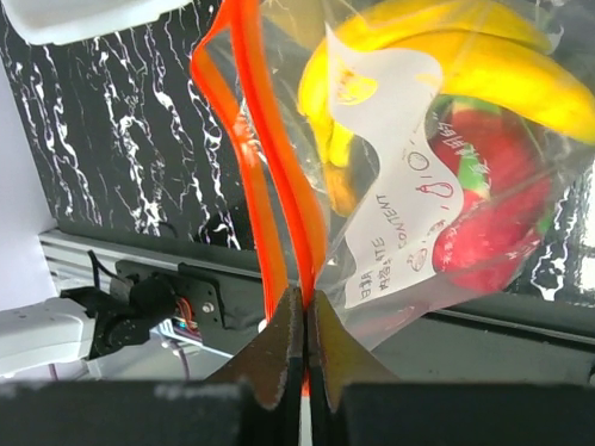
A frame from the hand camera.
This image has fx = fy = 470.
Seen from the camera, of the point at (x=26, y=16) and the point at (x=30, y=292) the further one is the point at (x=30, y=292).
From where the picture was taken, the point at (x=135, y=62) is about 21 in away.
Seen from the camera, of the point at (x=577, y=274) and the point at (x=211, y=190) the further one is the point at (x=211, y=190).
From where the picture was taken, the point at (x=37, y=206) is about 31 in away.
